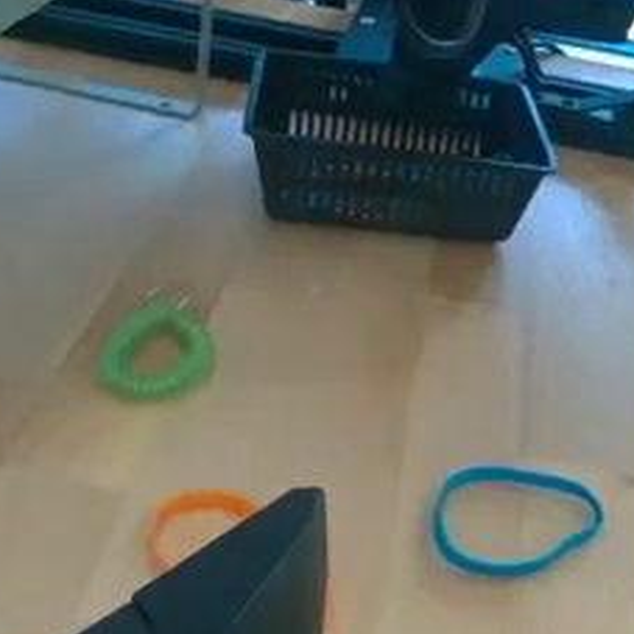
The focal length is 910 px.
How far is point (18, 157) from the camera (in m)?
0.480
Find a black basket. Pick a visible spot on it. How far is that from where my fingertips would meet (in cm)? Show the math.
Where the fingertips would meet: at (494, 532), depth: about 11.0 cm
Black basket: at (375, 166), depth: about 44.5 cm
Forward = object depth - fingertip depth = 44.5 - 11.0 = 33.5 cm
Right of the fingertips: about -2.7 cm
Down from the fingertips: about -12.2 cm
Distance = sqrt(forward^2 + right^2 + down^2) = sqrt(33.5^2 + (-2.7)^2 + (-12.2)^2) = 35.8 cm
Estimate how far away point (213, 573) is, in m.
0.080
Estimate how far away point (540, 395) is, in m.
0.396
